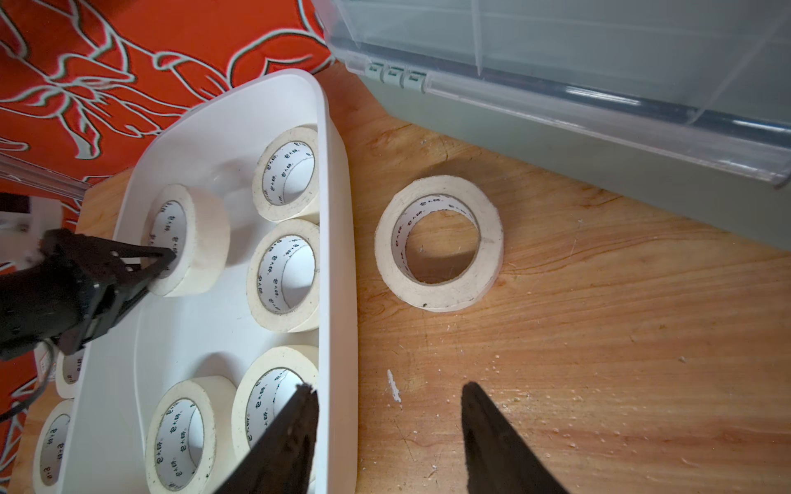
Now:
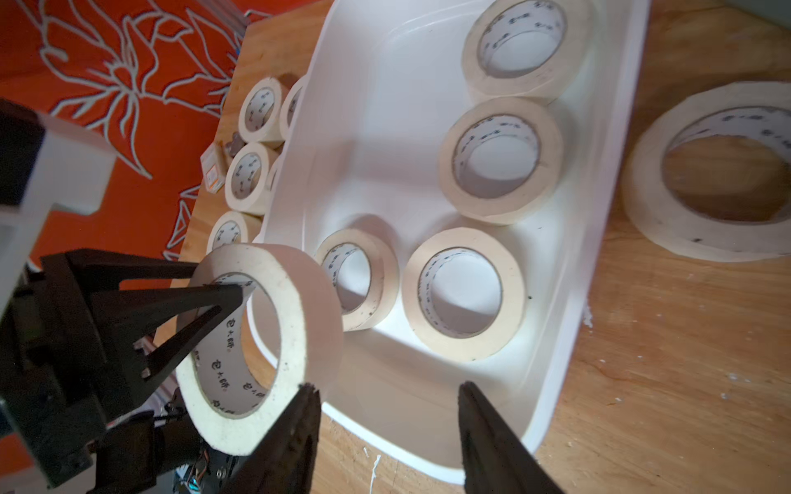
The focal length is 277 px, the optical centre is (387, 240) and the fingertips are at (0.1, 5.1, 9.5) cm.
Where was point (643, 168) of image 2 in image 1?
[381, 256]
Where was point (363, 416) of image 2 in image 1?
out of view
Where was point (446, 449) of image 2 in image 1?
out of view
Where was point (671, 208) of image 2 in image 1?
[405, 283]
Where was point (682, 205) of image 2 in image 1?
[411, 279]
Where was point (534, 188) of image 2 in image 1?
[316, 294]
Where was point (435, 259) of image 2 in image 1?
[257, 388]
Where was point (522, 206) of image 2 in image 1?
[312, 311]
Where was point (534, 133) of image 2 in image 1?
[309, 245]
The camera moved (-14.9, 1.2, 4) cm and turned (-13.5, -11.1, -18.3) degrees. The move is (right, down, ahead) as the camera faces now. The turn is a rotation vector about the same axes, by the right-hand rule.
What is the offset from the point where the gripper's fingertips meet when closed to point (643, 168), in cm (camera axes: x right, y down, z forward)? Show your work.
In image 1: (381, 256)
Lens distortion: small
Without the rotation = (381, 256) rotated by (13.5, 11.1, 18.3) degrees = (440, 197)
Disparity in x = 440 - 643 = -203 px
Pixels from centre = 440 - 387 = 53 px
Depth = (focal length * move right - pixels from centre * move ahead) / disparity = (277 * (-14.9) - 53 * 4) / (-203) = (-4127.3 - 212) / (-203) = -4339.3 / (-203) = 21.4 cm
Right of the camera ~ 19.9 cm
Down from the camera ~ -5.2 cm
Offset = (right, down, depth) - fingertips = (19.9, -5.2, 21.4) - (0.1, 5.1, 9.5) = (19.8, -10.3, 11.9) cm
Between the fingers? no
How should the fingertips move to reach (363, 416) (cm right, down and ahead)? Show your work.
In image 1: out of view, so can't triangulate
Depth by eye ~ 24.5 cm
Right of the camera ~ -2.1 cm
Down from the camera ~ 14.5 cm
Offset = (right, down, depth) - fingertips = (-2.1, 14.5, 24.5) - (0.1, 5.1, 9.5) = (-2.2, 9.4, 15.0) cm
Between the fingers? no
